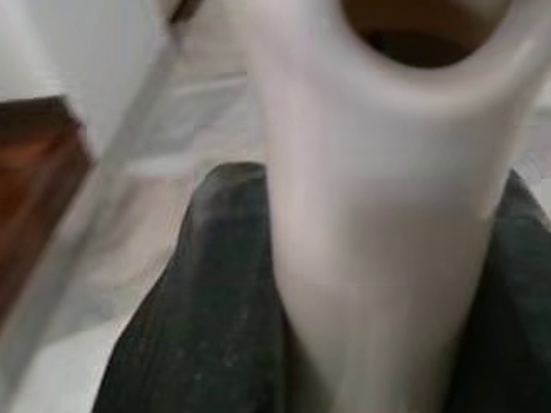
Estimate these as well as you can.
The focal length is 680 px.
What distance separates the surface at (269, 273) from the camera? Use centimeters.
6.6
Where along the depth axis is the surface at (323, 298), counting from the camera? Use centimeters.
6.3
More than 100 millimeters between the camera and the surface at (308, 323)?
No.
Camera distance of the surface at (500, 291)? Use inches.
2.7
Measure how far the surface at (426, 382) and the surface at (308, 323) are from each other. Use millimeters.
16
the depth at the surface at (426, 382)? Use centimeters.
7.2
